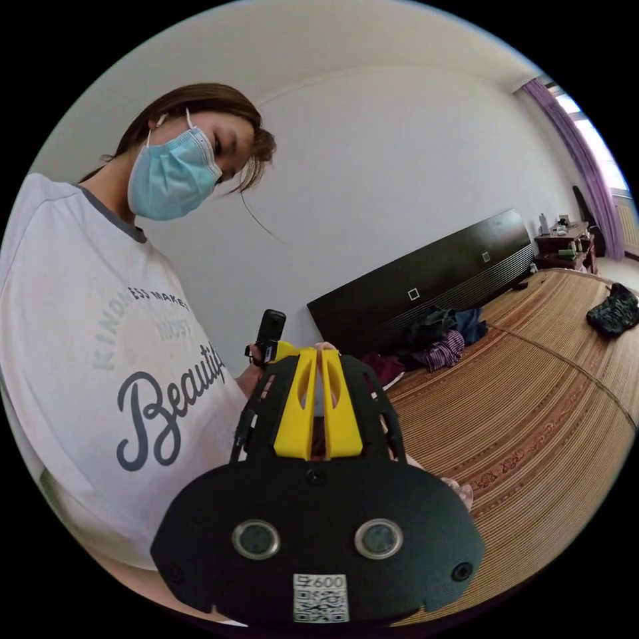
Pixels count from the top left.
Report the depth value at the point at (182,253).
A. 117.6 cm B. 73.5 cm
A
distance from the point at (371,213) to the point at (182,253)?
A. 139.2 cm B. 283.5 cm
A
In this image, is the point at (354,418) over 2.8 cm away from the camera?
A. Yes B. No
A
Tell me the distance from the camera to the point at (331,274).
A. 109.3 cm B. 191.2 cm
A
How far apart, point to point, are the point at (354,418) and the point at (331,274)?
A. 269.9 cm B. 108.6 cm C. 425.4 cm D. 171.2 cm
B
